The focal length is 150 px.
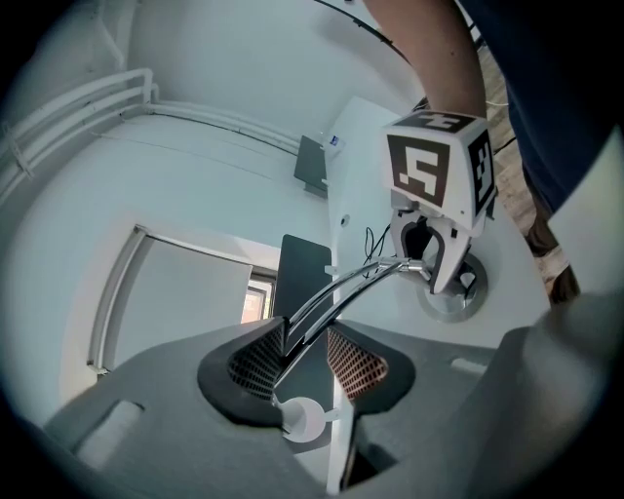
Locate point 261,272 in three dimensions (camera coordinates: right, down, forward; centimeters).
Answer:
(-28.1, 14.0, 81.1)

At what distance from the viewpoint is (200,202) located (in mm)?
586

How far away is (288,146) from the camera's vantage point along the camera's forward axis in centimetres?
117.4

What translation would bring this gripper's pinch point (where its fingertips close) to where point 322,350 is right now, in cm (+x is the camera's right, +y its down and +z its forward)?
(3.1, 30.3, 34.0)

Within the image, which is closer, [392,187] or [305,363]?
[392,187]

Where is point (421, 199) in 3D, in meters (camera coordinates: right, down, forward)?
(0.092, -0.041, 0.103)

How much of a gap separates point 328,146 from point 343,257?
1.143 m

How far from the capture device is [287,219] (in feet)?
2.535

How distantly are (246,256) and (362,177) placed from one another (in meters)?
0.692

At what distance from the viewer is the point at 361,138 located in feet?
2.383

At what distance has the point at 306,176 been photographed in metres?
0.888

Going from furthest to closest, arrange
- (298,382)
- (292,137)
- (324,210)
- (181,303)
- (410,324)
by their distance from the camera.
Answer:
(292,137), (324,210), (181,303), (298,382), (410,324)

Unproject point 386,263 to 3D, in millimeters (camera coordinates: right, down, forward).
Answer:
(78, 16, 143)

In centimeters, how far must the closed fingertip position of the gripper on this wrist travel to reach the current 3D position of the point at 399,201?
13.0

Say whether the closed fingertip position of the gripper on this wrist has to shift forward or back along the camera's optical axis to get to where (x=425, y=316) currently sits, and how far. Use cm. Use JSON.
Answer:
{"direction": "forward", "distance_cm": 16.0}

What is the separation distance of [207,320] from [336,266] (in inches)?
24.85

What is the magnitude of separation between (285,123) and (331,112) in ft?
1.478

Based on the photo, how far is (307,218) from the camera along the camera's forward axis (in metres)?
0.849

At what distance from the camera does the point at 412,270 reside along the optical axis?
0.122 metres

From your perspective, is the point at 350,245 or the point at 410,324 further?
the point at 350,245

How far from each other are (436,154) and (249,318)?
43.10 inches

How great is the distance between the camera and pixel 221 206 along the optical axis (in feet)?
2.072

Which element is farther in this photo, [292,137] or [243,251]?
[292,137]

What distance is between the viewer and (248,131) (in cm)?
103.4

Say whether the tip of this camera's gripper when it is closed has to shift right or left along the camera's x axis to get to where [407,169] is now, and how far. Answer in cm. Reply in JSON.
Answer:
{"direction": "right", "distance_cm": 6.9}

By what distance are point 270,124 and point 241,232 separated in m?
1.242

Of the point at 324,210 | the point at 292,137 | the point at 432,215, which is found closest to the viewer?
the point at 432,215
